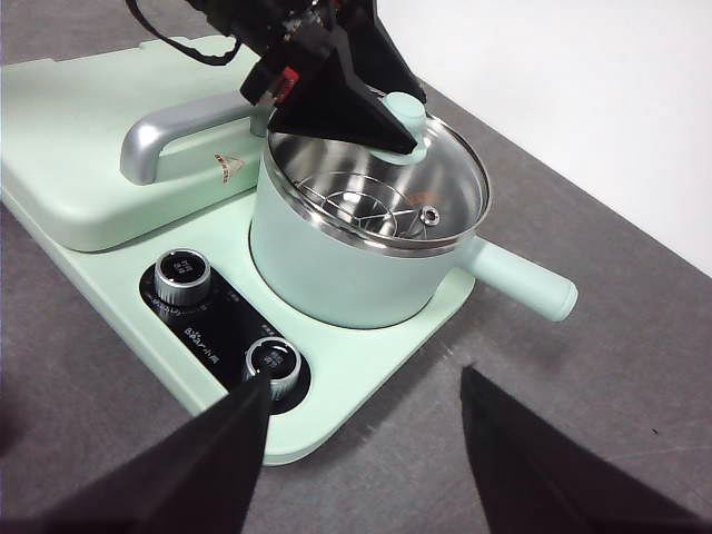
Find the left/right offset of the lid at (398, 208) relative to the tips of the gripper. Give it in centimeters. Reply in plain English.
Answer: For the fingers to line up with the lid at (398, 208), the hand should shift 2.3 centimeters right.
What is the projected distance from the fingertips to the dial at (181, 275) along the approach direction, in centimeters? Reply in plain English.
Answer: The forward offset of the dial at (181, 275) from the gripper's fingertips along the tool axis is 18.8 centimeters.
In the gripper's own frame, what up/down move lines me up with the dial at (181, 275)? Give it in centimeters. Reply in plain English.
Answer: In gripper coordinates, the vertical correction needed to align with the dial at (181, 275) is 4.8 centimeters down.
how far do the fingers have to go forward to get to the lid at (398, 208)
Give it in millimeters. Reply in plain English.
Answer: Along the tool axis, the lid at (398, 208) sits beyond the tool tip by 234 millimeters.
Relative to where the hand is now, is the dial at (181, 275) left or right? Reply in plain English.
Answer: Relative to my fingers, the dial at (181, 275) is on my left.
